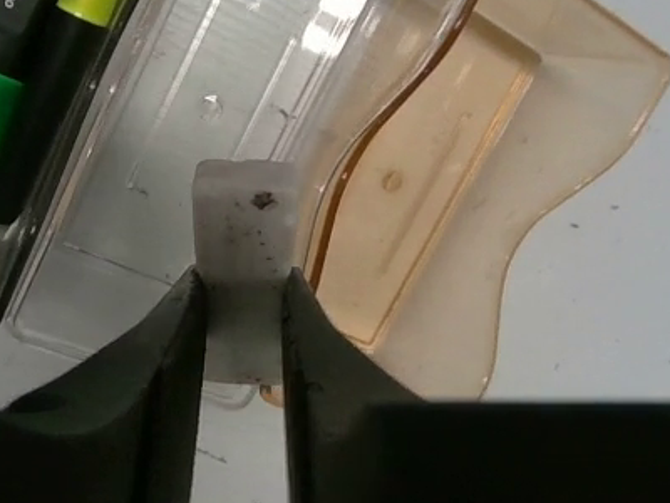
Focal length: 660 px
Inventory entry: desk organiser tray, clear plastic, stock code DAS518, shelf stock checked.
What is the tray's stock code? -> DAS518
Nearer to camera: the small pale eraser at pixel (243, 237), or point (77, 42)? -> It looks like the small pale eraser at pixel (243, 237) is nearer.
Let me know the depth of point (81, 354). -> Its depth is about 25.7cm.
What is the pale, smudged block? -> It looks like a used white eraser.
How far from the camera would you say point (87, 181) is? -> Close to 23.4cm.
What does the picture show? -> A dark gripper holds a pale, smudged eraser above a clear plastic tray, next to a translucent orange tray on a white surface.
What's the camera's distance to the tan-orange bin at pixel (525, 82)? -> Somewhere near 27.9cm.
